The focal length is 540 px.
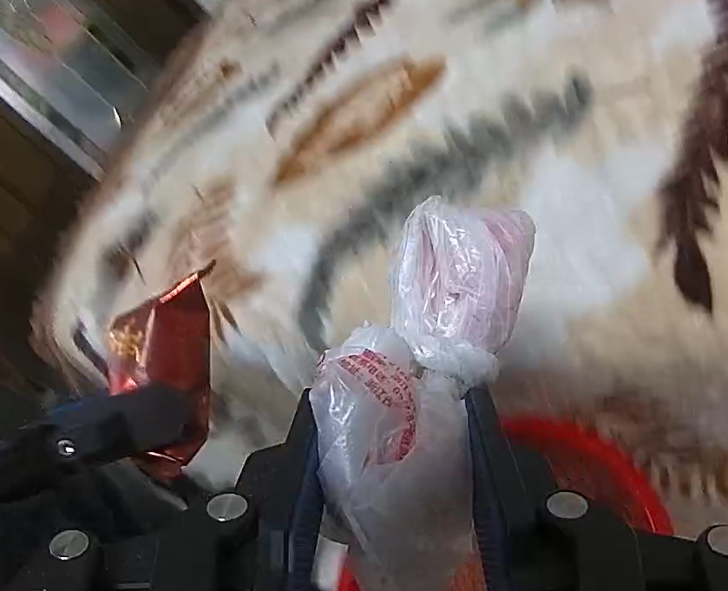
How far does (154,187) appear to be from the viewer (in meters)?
0.59

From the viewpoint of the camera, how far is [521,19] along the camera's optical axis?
13.59 inches

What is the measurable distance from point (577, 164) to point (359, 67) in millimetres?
275

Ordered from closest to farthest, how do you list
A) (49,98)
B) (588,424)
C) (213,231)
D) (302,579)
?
1. (302,579)
2. (588,424)
3. (213,231)
4. (49,98)

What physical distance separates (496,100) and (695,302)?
0.17 m

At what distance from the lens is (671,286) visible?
7.52 inches

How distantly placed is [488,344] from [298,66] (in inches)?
19.78

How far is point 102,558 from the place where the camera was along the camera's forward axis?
69mm

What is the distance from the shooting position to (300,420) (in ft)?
0.35

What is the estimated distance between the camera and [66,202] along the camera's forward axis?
108.4 cm

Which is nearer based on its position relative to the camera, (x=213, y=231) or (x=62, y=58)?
(x=213, y=231)

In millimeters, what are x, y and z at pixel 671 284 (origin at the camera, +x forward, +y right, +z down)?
(191, 124, -3)

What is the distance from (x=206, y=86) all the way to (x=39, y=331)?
0.46 metres

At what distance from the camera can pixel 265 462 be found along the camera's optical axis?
0.10 metres

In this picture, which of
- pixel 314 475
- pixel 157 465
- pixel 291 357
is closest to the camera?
pixel 314 475

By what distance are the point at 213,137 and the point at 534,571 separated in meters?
0.57

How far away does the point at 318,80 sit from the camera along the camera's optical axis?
48.2 cm

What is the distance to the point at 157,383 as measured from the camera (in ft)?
0.52

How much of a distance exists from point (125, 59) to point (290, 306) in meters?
1.18

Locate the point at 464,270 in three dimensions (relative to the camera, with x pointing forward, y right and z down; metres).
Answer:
(0.120, 0.023, -0.006)

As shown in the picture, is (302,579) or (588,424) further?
(588,424)

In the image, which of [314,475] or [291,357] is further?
[291,357]

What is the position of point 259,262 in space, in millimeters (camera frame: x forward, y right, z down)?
(372, -74, -23)
